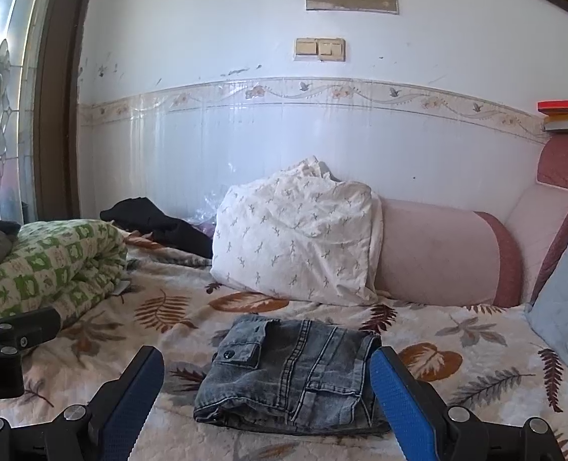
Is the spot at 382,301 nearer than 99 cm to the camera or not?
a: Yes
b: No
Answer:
a
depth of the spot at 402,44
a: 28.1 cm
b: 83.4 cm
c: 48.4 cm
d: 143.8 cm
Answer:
b
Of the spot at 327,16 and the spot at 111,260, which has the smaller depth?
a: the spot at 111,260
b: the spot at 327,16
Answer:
a
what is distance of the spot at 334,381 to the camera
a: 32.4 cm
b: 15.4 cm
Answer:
a
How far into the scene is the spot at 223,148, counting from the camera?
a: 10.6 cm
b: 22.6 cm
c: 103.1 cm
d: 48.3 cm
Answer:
c
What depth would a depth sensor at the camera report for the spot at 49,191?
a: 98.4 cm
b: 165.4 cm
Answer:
a
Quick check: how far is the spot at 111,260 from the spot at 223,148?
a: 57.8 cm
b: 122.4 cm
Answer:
a
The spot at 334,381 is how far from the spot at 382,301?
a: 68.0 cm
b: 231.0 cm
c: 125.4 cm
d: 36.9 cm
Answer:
d
